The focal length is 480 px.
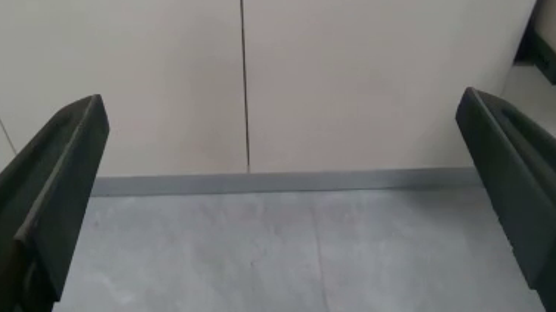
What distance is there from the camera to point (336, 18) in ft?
2.252

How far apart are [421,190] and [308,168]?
0.904 ft

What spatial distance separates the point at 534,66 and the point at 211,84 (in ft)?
1.703

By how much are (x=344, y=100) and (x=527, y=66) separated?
0.296m

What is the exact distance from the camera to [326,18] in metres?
0.685

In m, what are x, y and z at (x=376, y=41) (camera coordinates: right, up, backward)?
(0.147, 0.173, -0.719)

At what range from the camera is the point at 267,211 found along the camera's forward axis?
989mm

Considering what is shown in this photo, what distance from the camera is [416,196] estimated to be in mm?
1018

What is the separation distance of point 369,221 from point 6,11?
737 mm

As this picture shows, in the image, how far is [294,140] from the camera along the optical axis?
2.822 ft

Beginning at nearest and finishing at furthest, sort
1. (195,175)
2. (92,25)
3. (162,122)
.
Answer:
(92,25) → (162,122) → (195,175)

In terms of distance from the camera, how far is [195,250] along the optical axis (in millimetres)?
919

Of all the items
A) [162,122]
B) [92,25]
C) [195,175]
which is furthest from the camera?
[195,175]

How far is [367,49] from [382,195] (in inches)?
15.42

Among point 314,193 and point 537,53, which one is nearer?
point 537,53

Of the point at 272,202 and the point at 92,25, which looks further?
the point at 272,202

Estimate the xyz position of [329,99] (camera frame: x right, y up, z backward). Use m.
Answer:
(0.084, 0.095, -0.794)

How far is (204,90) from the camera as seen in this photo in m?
0.765

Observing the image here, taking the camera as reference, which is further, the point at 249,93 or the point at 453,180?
the point at 453,180

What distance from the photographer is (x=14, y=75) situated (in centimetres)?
71.7

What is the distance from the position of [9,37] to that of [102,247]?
43.6 centimetres

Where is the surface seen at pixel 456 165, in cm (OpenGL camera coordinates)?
(33.8, -1.7, -93.0)

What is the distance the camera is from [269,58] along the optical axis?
0.730 m
